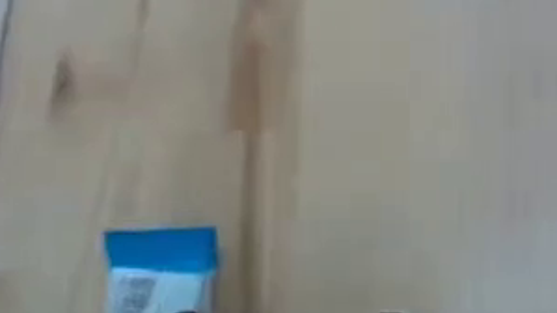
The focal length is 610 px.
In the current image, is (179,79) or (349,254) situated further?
(179,79)

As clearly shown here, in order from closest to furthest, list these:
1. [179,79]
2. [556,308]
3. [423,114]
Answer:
[556,308], [423,114], [179,79]

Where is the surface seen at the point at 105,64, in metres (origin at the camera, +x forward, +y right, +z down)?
(0.211, -0.060, -0.032)

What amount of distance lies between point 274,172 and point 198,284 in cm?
4.2

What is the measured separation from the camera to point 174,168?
7.57 inches

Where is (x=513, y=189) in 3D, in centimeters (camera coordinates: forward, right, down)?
(17.0, 6.4, 0.9)

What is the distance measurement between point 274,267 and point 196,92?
0.064m

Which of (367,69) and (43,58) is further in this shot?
(43,58)

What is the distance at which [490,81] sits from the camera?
0.181 metres

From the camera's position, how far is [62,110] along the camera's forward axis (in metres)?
0.208

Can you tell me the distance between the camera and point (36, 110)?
0.211 m

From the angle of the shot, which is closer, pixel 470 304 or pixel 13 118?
pixel 470 304

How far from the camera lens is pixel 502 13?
18.7 cm

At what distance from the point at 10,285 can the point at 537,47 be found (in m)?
0.178

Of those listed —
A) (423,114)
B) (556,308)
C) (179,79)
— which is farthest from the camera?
(179,79)

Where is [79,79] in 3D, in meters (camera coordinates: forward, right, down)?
(0.211, -0.070, -0.027)

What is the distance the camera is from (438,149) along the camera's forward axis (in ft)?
0.582

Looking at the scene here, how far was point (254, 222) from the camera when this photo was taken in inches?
7.13

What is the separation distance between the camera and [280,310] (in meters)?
0.171

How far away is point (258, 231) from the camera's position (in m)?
0.180

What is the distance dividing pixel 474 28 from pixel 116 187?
0.394 feet

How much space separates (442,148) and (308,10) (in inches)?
2.46

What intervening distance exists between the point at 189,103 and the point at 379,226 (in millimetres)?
73
